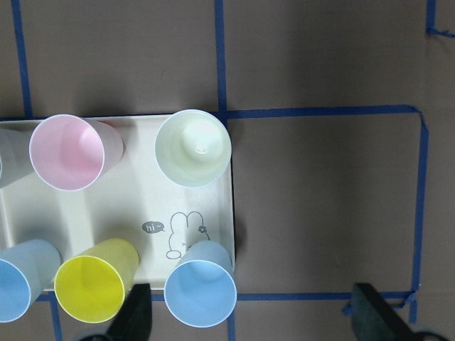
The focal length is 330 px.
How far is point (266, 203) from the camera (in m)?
0.410
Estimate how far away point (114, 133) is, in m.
0.387
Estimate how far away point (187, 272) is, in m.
0.403
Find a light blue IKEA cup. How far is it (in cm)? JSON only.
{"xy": [30, 263], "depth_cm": 37.7}
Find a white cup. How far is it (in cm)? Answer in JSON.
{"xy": [193, 149], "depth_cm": 40.1}
